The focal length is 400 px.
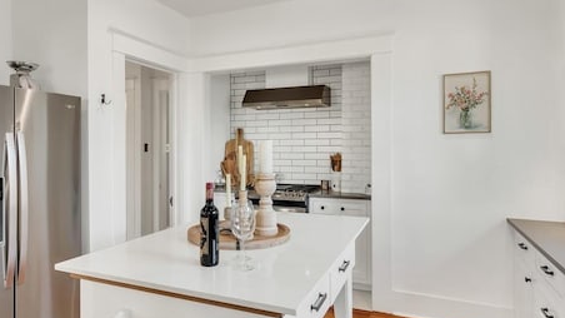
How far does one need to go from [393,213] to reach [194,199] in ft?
6.56

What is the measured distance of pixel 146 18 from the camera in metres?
3.45

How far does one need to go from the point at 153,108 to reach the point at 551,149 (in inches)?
150

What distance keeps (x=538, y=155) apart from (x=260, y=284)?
2630mm

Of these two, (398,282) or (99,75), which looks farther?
(398,282)

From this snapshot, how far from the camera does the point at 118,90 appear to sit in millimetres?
3095

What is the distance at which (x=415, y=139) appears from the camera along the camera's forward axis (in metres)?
3.39

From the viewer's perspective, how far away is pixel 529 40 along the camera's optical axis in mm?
3103

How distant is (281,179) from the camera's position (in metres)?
4.75

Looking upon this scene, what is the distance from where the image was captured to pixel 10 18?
3.05 metres

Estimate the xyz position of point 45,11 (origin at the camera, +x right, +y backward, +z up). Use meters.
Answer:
(-1.82, -2.92, 1.13)

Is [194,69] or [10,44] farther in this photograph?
[194,69]

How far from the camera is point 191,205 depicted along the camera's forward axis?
419cm

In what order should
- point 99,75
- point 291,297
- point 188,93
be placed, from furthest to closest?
point 188,93
point 99,75
point 291,297

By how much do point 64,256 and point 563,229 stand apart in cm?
329

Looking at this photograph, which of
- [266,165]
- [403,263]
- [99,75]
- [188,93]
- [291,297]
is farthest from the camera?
[188,93]

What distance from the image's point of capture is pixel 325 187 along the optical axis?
431 centimetres

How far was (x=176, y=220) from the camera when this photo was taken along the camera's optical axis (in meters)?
4.07

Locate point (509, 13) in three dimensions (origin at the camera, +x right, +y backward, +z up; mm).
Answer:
(1661, -3143, 1076)

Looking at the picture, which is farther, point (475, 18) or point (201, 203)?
point (201, 203)

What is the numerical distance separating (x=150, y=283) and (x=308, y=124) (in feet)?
11.3

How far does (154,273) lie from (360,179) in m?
3.16

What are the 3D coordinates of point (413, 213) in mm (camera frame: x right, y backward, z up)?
(1051, -3409, -443)
